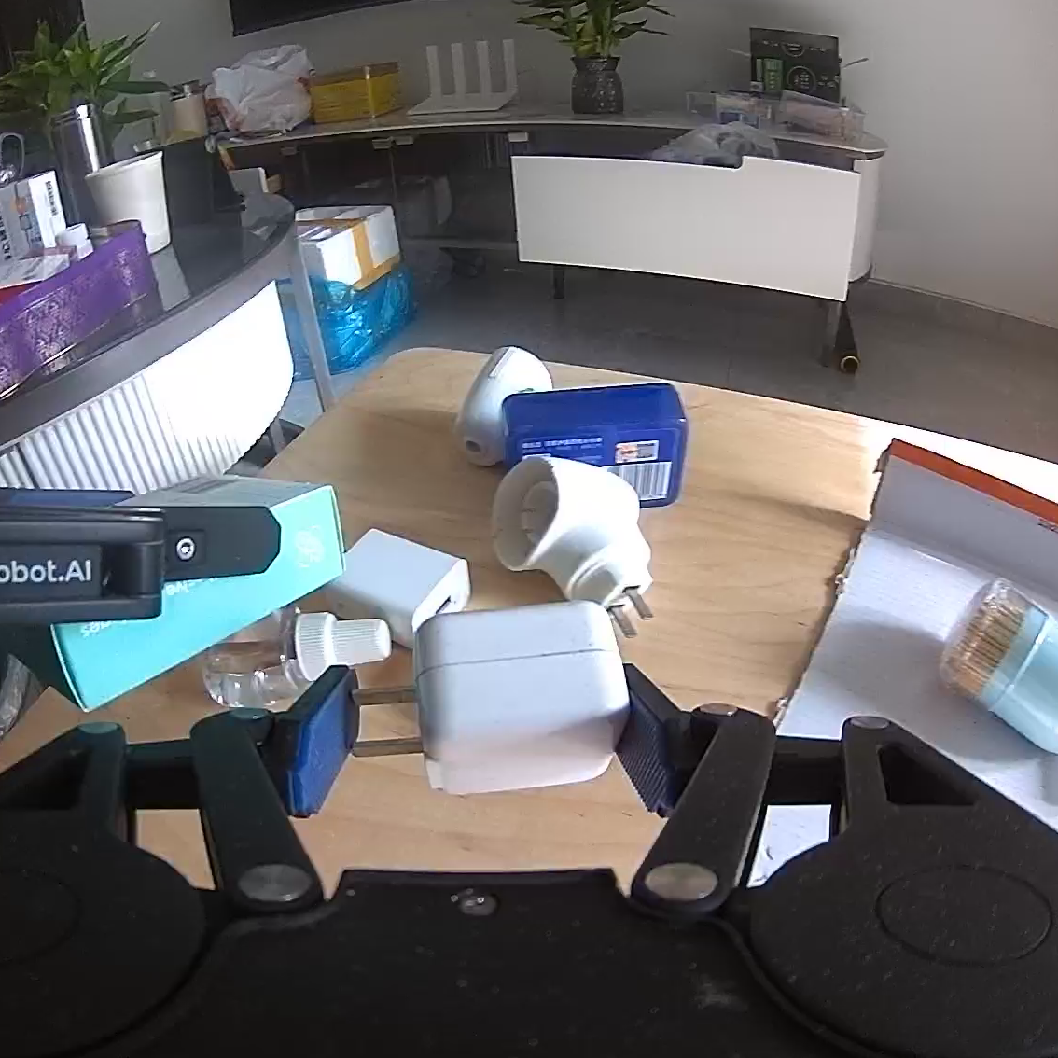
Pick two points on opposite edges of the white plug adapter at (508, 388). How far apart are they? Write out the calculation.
Actual size: about 6.8 cm
Endpoints: (465, 452), (533, 354)
Apparent size = sqrt((533 - 465)^2 + (452 - 354)^2) = 119 px
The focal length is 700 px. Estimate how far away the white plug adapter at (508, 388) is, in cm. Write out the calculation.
Depth = focal length * actual size / apparent size = 700 * 6.8 / 119 = 40.0 cm
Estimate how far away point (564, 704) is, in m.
0.111
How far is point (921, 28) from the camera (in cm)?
95.1
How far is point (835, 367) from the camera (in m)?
1.236
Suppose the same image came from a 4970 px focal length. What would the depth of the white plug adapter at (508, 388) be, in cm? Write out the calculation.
Depth = focal length * actual size / apparent size = 4970 * 6.8 / 119 = 284.0 cm
